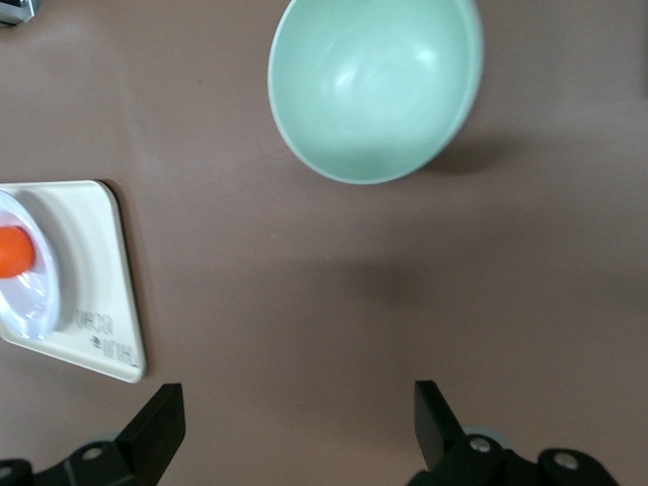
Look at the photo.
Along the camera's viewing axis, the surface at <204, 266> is 16.6 inches out.
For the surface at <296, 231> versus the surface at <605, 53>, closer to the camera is the surface at <605, 53>.
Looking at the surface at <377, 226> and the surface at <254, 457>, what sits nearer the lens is the surface at <377, 226>.
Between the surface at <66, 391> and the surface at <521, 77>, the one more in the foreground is the surface at <521, 77>.
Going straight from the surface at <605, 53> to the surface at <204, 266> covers 14.9 inches.
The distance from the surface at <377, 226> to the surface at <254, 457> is 12.6 inches.
